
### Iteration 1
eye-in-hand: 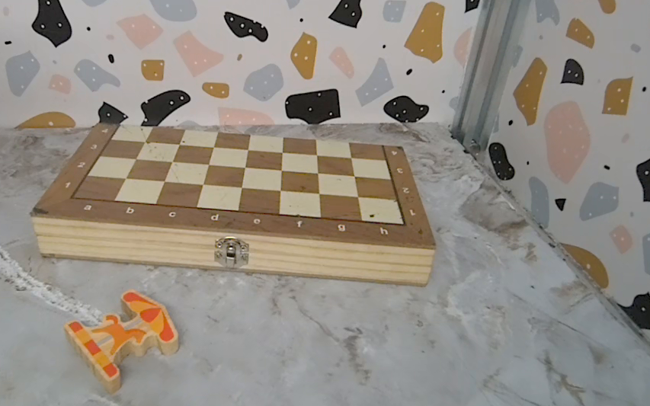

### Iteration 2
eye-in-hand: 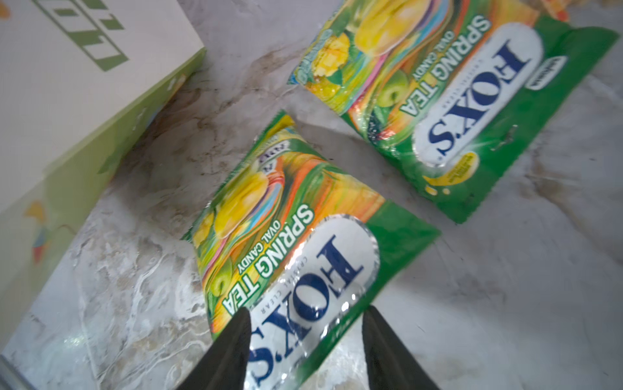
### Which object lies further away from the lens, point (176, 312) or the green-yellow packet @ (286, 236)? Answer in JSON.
{"result": "point (176, 312)"}

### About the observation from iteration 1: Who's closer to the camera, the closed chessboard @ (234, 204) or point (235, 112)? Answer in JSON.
{"result": "closed chessboard @ (234, 204)"}

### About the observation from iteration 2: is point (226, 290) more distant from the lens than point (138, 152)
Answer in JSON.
{"result": false}

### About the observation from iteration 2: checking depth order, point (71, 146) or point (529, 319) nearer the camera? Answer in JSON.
{"result": "point (71, 146)"}

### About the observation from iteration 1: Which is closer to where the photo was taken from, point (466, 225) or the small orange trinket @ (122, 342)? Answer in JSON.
{"result": "small orange trinket @ (122, 342)"}

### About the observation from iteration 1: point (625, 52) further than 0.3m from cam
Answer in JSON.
{"result": true}

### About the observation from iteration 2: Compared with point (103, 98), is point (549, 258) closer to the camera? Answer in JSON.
{"result": false}

